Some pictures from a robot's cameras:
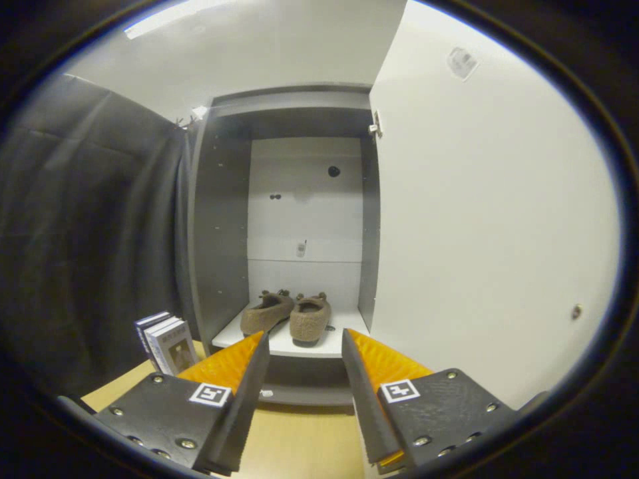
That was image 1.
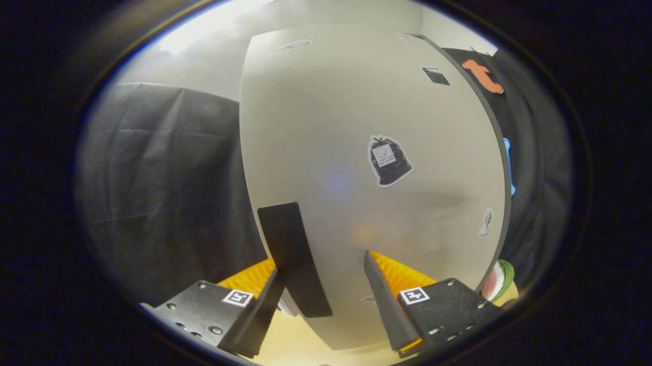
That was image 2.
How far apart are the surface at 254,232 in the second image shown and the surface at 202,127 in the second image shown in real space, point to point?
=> roughly 65.4 cm
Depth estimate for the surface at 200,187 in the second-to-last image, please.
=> roughly 35.3 cm
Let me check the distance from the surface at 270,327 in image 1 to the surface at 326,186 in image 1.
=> roughly 47.1 cm
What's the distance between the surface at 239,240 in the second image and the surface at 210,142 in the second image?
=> roughly 55.3 cm
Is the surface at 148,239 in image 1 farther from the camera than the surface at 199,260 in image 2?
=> yes
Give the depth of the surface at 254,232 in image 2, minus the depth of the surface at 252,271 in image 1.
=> 10.0 cm
